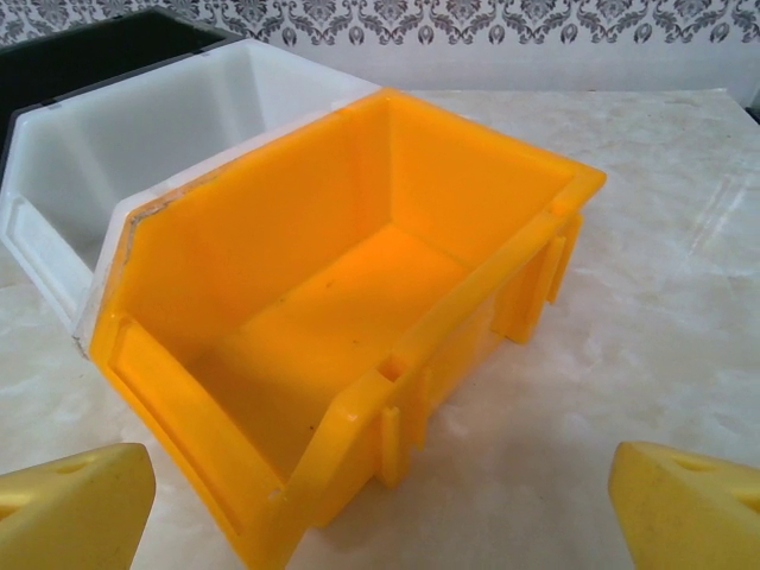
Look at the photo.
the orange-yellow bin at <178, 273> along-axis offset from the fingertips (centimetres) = 10
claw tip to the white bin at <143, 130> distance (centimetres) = 24
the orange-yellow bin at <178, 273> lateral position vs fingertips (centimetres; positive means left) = 8
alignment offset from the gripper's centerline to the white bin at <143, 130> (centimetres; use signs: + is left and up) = 13, 4
